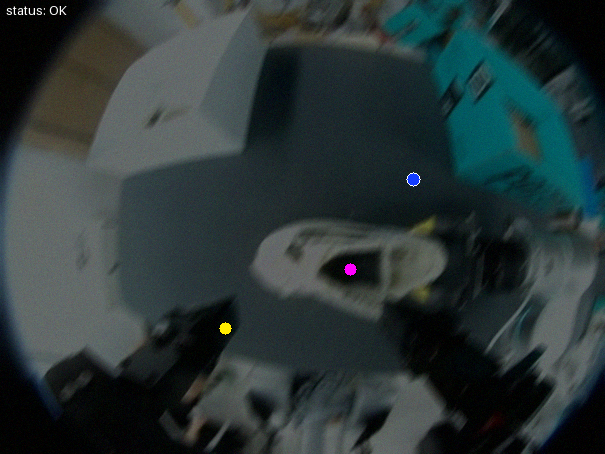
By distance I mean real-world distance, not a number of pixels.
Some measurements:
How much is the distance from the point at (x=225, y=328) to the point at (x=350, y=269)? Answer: Around 16.5 cm
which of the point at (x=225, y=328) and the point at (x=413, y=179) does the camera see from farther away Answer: The point at (x=413, y=179)
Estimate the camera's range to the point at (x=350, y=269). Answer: Around 22.5 cm
